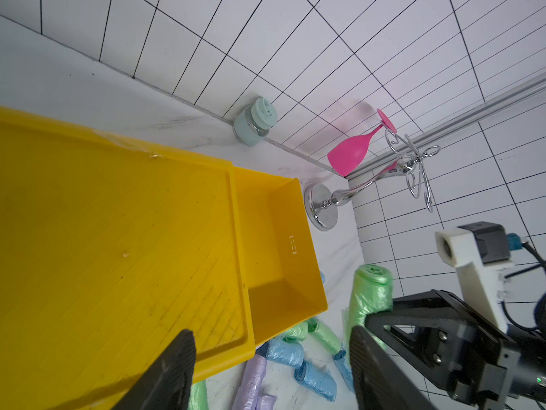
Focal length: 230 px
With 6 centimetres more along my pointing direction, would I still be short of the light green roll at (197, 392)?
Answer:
yes
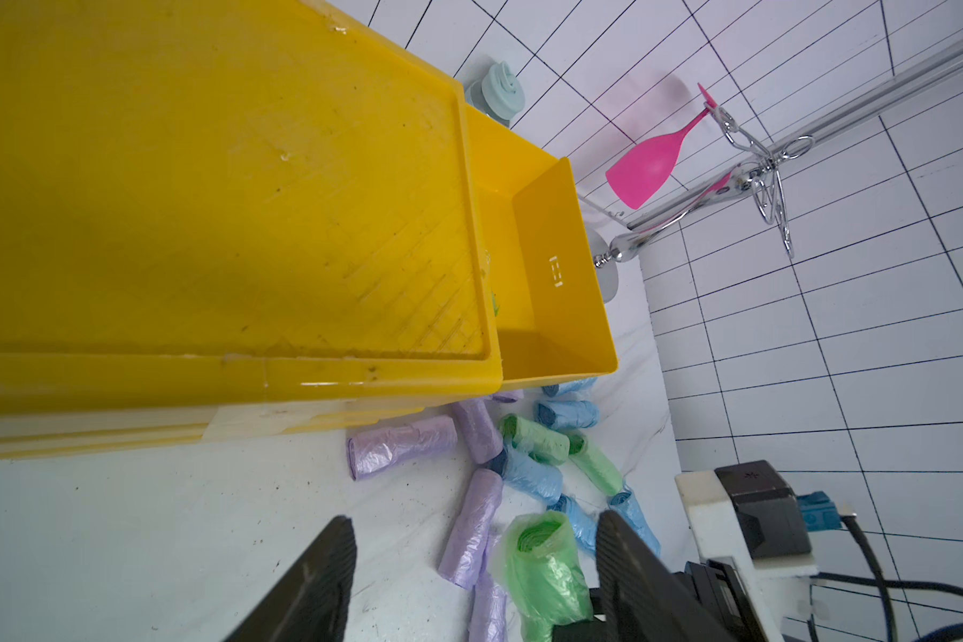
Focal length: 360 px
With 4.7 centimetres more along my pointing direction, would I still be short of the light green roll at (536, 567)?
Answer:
yes
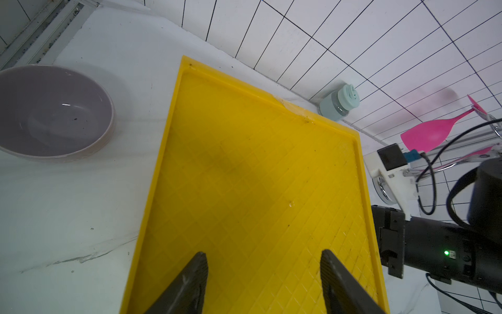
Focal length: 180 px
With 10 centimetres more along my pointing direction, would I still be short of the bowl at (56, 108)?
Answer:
yes
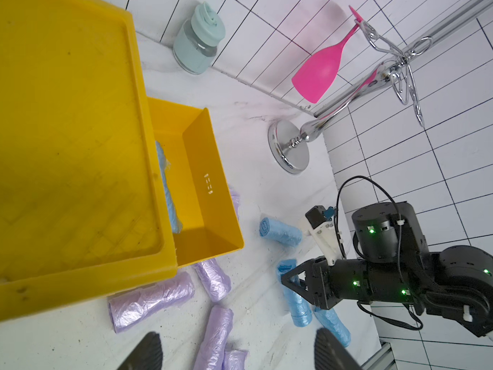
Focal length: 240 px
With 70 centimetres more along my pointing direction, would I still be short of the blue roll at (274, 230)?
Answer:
no
